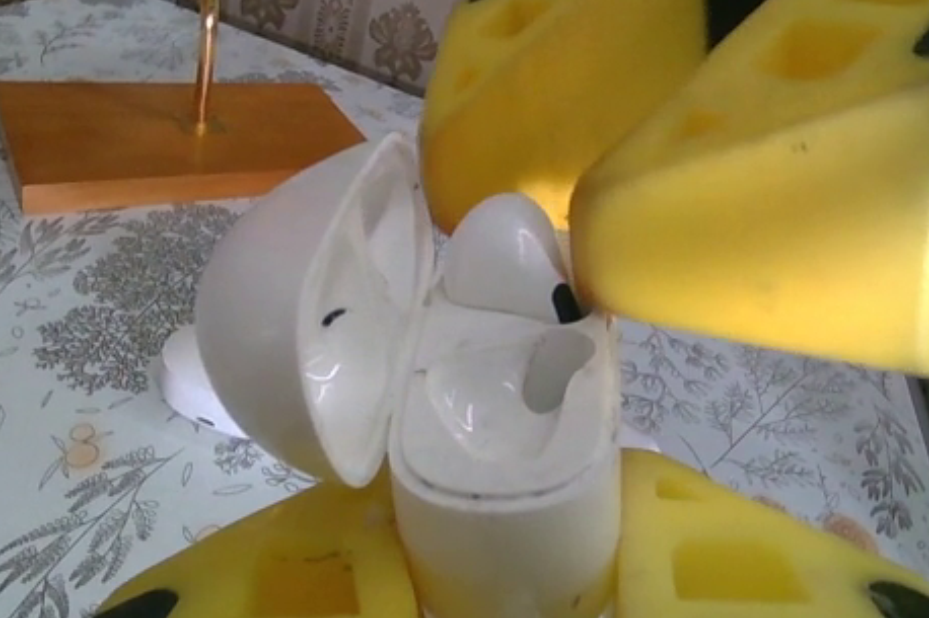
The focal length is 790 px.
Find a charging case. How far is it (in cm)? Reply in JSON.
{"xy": [341, 355], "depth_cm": 7.1}
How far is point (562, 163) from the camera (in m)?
0.110
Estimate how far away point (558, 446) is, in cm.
6.6
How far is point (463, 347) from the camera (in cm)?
7.8
